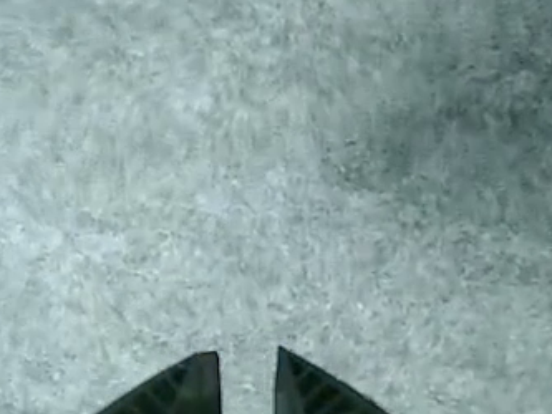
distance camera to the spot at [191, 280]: 20.1 centimeters
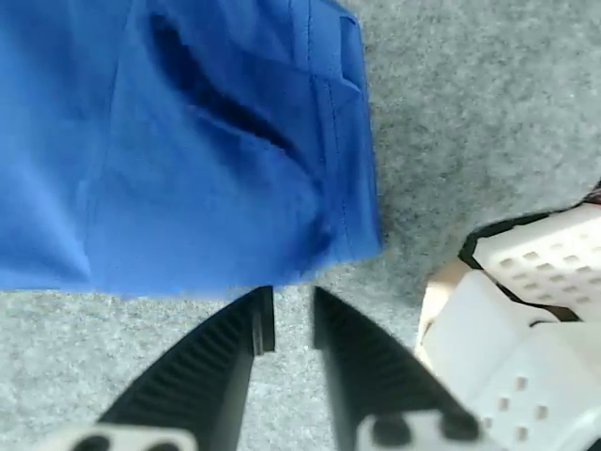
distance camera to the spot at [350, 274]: 19.2 centimeters
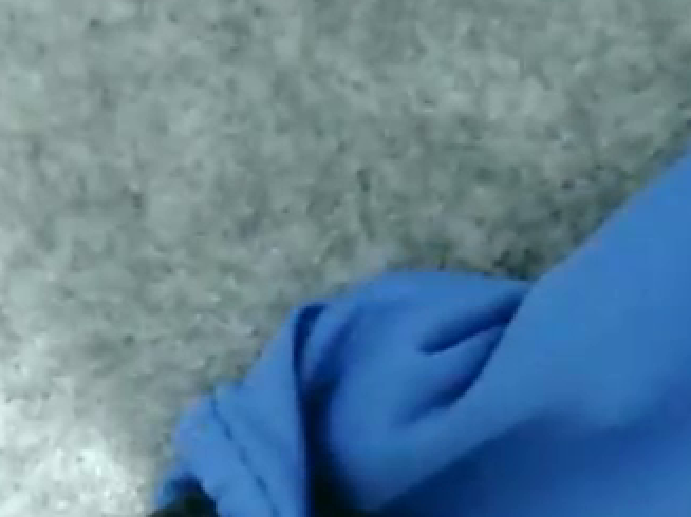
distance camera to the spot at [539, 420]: 11.2 centimeters
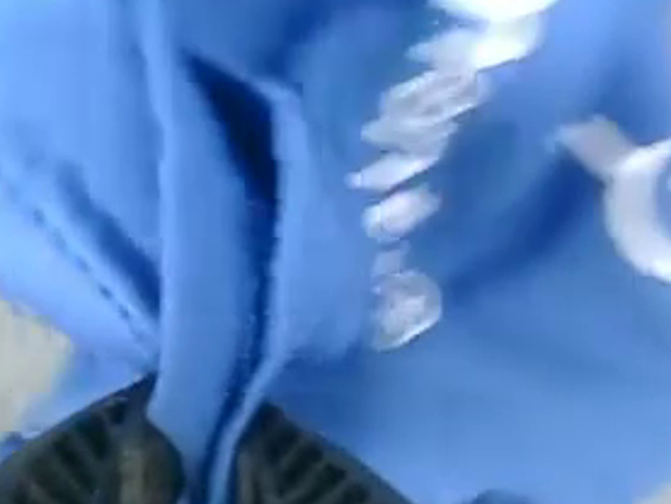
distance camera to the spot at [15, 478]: 10.9 centimeters
